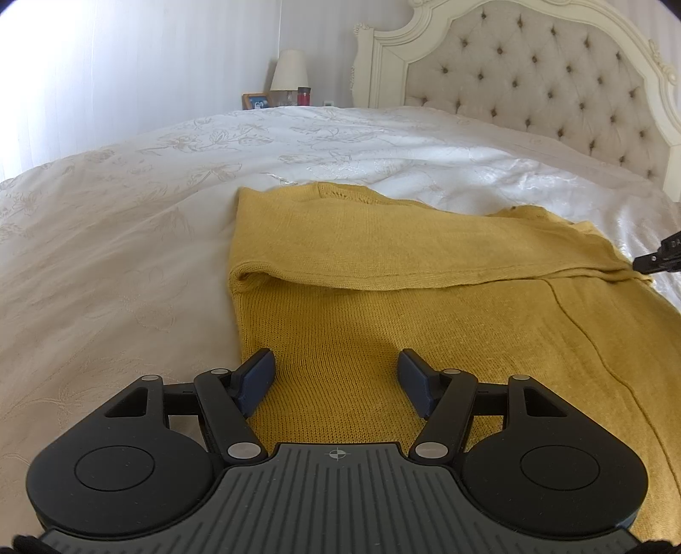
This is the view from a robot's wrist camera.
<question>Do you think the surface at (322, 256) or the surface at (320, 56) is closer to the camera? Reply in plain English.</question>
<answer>Comparing the surface at (322, 256) with the surface at (320, 56), the nearer to the camera is the surface at (322, 256).</answer>
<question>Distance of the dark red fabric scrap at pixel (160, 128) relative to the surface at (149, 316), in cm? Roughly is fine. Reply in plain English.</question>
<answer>I can't see the dark red fabric scrap here.</answer>
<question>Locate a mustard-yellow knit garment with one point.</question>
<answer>(383, 298)</answer>
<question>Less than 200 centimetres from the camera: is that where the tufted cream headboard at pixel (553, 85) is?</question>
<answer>yes</answer>
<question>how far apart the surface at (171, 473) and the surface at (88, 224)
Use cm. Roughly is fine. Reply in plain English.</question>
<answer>The surface at (171, 473) and the surface at (88, 224) are 29 centimetres apart.</answer>
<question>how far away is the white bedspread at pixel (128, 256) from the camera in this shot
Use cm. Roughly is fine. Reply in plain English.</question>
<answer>The camera sees the white bedspread at pixel (128, 256) at a depth of 19 centimetres.</answer>
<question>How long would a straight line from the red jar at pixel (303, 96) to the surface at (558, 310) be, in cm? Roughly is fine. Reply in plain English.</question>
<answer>From the red jar at pixel (303, 96) to the surface at (558, 310) it is 143 centimetres.</answer>
